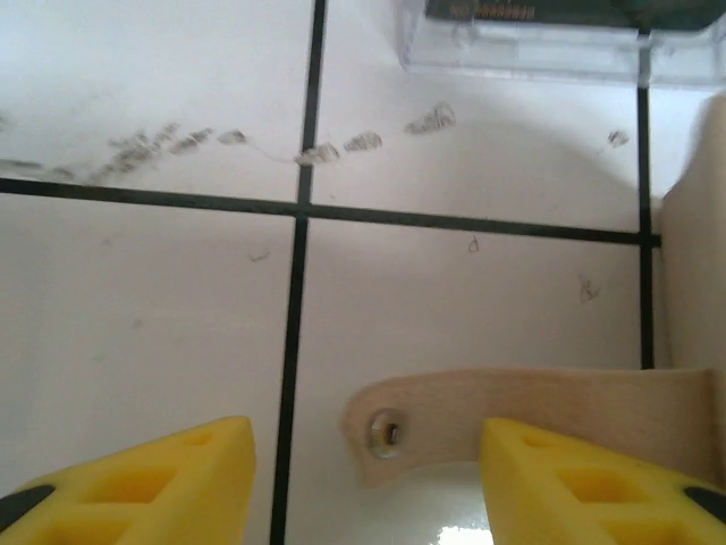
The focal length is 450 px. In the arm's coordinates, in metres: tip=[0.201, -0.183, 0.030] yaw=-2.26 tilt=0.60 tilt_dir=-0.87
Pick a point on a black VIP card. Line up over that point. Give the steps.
Black VIP card: pixel (664, 19)
Spot straight below the gripper: (356, 420)
Gap right in the picture ≈ 0.090 m
Gap up in the picture ≈ 0.114 m
Picture right, in the arm's axes = (cos(yaw), sin(yaw)) = (cos(-2.26), sin(-2.26)) = (-0.636, -0.772)
Picture up, in the arm's axes = (-sin(yaw), cos(yaw)) = (0.772, -0.636)
Move = gap right · picture right + gap up · picture up = 0.090 · (-0.636, -0.772) + 0.114 · (0.772, -0.636) = (0.031, -0.142) m
Goal = tip + move = (0.201, -0.183) + (0.031, -0.142) = (0.232, -0.325) m
Distance to move = √(0.031² + (-0.142)²) = 0.145 m
Lined up to begin with (within 0.02 m)? 0.145 ≥ 0.02, so no
